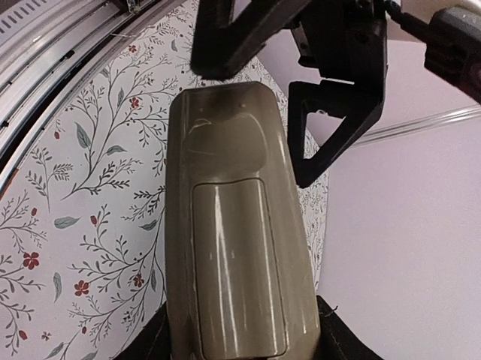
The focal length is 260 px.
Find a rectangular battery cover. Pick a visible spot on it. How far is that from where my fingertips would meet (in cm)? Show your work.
Where the fingertips would meet: pixel (245, 309), depth ≈ 9.3 cm
Rectangular battery cover: pixel (241, 319), depth ≈ 6.3 cm
Forward = object depth − fingertip depth = 6.3 − 9.3 = -3.0 cm
Right of the fingertips ≈ -0.1 cm
Down from the fingertips ≈ -1.4 cm
Total distance = √(forward² + right² + down²) = √((-3.0)² + (-0.1)² + (-1.4)²) = 3.3 cm
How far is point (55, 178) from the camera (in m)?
0.22
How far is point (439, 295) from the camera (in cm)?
44.1
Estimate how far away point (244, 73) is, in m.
0.56
